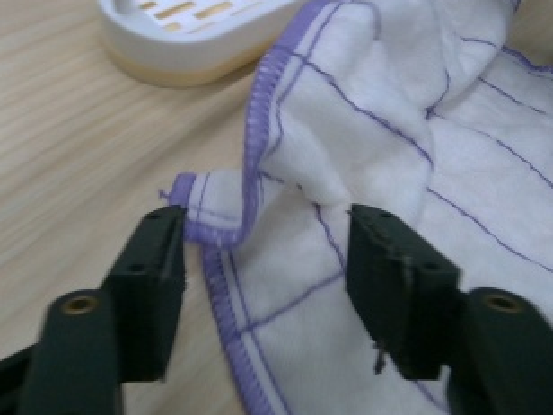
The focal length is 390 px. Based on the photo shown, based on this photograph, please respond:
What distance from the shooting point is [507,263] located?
162 millimetres

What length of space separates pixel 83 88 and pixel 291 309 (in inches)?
4.90

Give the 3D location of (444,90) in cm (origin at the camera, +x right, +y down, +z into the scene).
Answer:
(7.7, -5.4, 18.7)

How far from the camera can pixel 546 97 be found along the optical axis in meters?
0.221

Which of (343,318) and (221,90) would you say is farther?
(221,90)

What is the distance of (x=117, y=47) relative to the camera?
157mm

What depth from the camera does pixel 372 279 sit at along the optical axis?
0.295 feet

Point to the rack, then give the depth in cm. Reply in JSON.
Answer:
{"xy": [200, 35], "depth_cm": 15.4}

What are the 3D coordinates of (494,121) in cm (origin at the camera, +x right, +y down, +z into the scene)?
(10.7, -4.3, 20.3)

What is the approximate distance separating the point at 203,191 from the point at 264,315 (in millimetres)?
46

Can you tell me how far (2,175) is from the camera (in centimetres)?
13.2

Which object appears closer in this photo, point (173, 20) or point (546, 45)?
point (173, 20)

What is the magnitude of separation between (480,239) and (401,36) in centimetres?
8.8

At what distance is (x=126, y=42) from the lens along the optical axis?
15.1 cm

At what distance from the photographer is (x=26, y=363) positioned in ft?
0.197

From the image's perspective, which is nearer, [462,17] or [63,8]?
[63,8]

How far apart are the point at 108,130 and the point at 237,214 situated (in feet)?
0.227

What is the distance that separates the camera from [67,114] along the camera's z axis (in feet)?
0.493
